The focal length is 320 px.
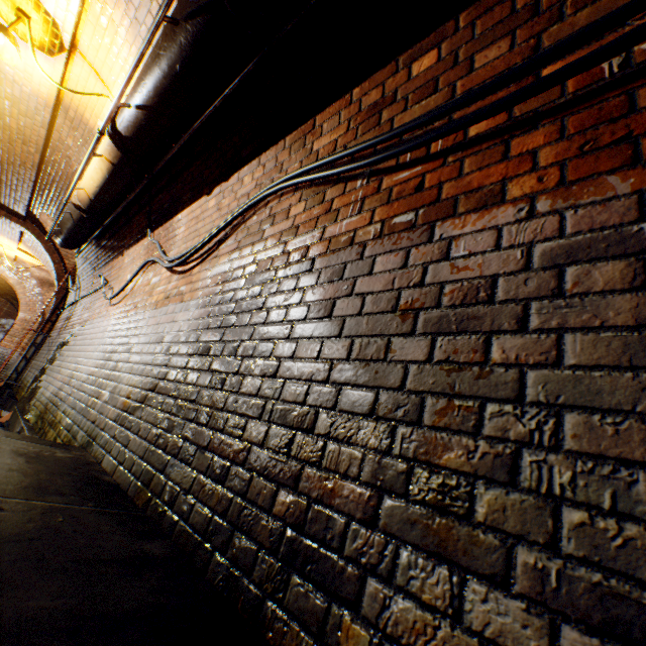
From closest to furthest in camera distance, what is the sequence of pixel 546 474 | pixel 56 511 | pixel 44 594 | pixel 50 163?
1. pixel 546 474
2. pixel 44 594
3. pixel 56 511
4. pixel 50 163

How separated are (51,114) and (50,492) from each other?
224 inches

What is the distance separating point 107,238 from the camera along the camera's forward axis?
6.01 metres

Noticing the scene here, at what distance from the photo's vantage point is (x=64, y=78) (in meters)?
4.14

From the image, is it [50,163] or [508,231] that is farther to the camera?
[50,163]

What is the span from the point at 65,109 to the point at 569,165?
6.36 meters

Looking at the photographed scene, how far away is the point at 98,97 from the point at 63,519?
508 centimetres

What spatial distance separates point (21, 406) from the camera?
566 cm

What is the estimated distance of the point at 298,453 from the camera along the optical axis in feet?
3.69

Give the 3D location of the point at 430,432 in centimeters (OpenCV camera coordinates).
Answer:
(29, 29, 86)

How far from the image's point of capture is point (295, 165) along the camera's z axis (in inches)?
86.9

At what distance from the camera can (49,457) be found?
1996 millimetres

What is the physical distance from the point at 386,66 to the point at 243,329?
1640 mm

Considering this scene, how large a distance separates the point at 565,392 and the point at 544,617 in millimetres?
419

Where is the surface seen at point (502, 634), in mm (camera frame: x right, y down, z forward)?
(333, 579, 601)

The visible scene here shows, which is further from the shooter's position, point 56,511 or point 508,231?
point 56,511

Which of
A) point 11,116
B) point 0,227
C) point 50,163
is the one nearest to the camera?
point 11,116

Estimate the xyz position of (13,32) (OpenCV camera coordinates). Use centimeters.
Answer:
(-354, -332, 369)

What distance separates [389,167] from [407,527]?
4.75 ft

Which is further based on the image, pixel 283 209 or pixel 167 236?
pixel 167 236

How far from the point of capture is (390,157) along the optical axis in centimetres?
143

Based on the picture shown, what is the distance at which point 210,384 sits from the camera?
1.76m

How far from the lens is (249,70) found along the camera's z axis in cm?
206
